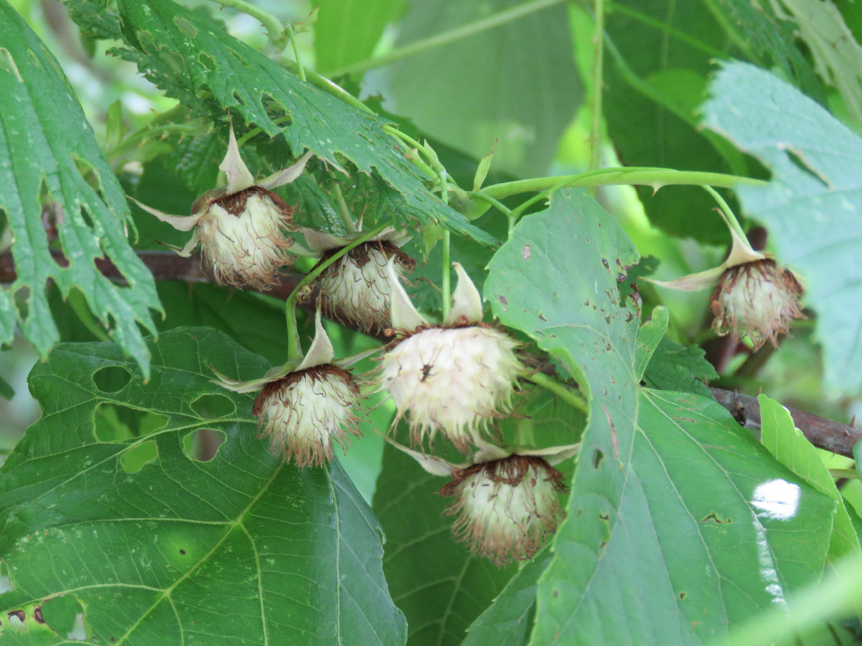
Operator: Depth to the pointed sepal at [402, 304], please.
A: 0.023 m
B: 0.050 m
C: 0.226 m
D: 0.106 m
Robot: D
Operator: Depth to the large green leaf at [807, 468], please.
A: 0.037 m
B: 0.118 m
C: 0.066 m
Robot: B
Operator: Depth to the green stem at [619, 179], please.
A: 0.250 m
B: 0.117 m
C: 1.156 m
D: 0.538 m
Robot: B
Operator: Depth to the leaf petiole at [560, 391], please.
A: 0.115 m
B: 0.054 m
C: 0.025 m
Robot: A
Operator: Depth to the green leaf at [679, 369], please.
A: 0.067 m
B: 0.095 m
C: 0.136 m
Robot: C
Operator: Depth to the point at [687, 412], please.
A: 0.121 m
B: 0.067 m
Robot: A
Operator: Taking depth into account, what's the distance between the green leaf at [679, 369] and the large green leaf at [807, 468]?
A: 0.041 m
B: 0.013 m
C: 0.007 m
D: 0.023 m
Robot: D
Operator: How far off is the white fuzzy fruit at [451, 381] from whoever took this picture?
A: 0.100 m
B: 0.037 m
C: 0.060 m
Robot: A
